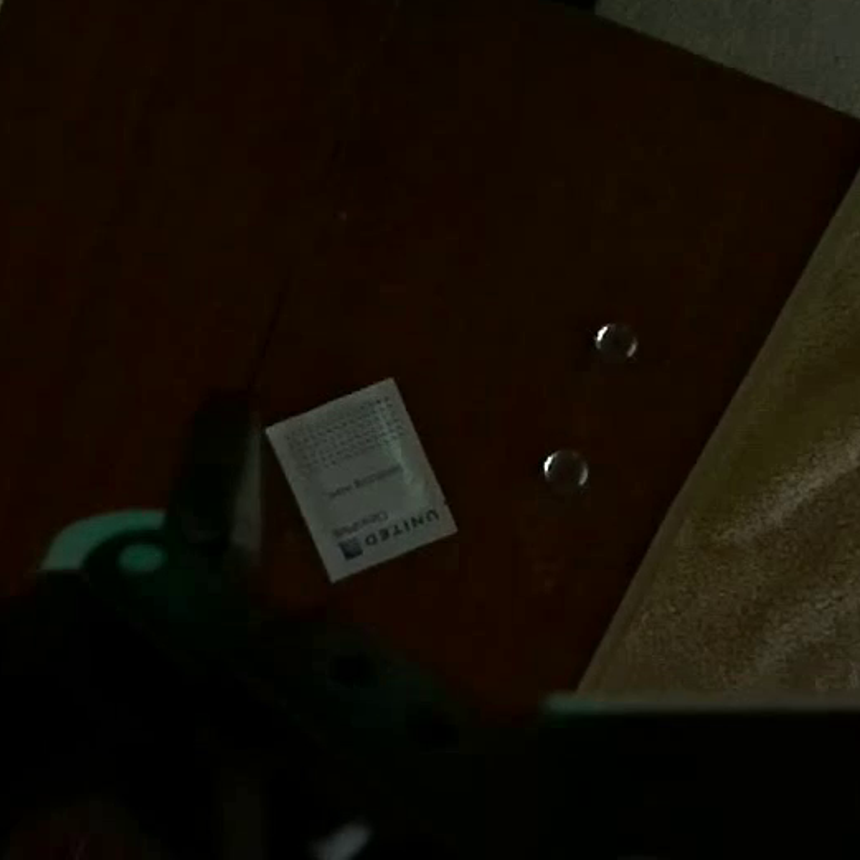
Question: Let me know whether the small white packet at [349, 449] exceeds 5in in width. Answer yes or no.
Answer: no

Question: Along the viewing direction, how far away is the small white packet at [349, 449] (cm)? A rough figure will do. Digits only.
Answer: 56

